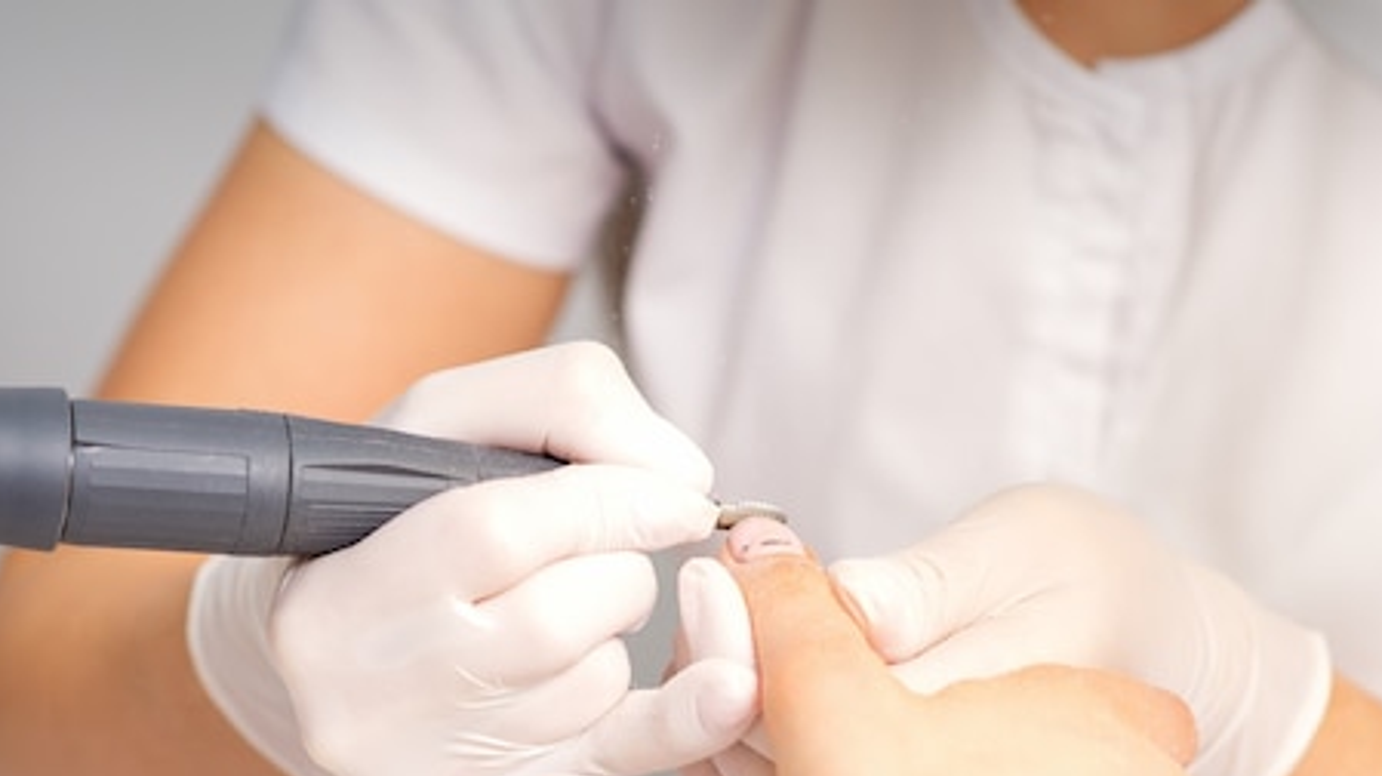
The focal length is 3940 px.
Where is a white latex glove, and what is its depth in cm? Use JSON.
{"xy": [1044, 617], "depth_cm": 81.7}
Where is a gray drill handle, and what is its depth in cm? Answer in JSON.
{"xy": [152, 472], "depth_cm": 71.5}
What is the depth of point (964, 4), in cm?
95.9
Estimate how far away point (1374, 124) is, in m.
0.967
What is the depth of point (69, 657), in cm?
98.0
